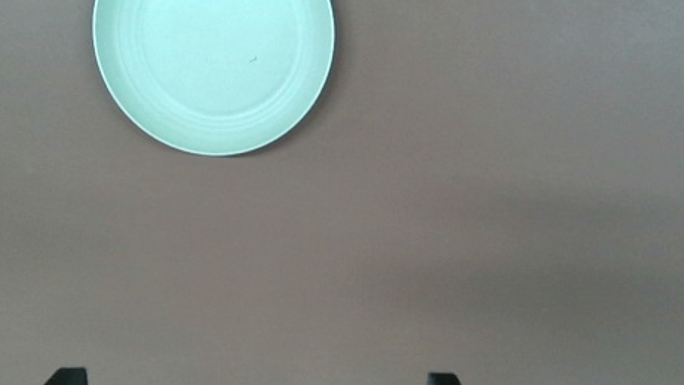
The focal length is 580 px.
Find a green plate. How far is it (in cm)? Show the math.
Location: (212, 15)
Endpoints: (94, 30), (334, 30)
Apparent span = 334 - 94 = 240 px
Real span ≈ 22.7 cm
Depth = focal length · real span / apparent span = 580 · 22.7 / 240 = 54.9 cm
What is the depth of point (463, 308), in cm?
60.9
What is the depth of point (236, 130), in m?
0.57
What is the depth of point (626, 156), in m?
0.56
